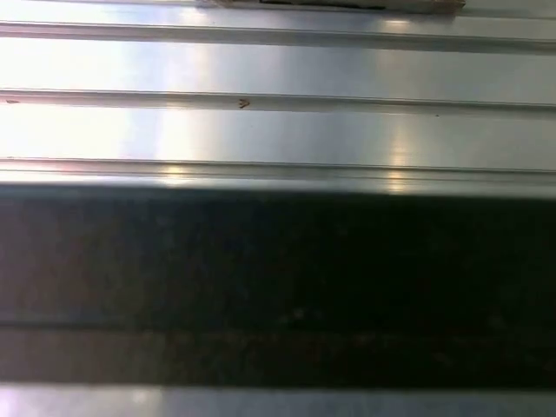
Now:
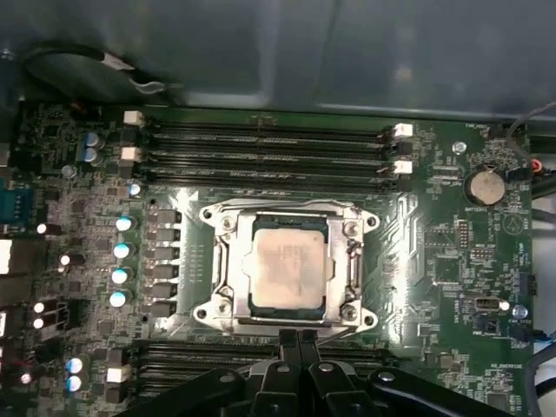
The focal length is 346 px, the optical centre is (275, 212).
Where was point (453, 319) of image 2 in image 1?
out of view
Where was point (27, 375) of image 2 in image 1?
out of view
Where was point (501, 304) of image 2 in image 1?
out of view
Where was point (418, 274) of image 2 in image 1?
out of view
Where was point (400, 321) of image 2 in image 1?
out of view
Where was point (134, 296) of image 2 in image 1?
out of view
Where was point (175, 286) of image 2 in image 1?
out of view
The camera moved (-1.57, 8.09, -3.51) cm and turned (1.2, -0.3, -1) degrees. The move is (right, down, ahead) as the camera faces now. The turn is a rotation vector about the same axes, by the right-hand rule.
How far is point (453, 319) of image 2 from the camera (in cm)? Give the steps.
In image 1: out of view, so can't triangulate
Estimated depth: about 19.5 cm
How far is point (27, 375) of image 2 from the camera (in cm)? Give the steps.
In image 1: out of view, so can't triangulate
Estimated depth: about 17.7 cm
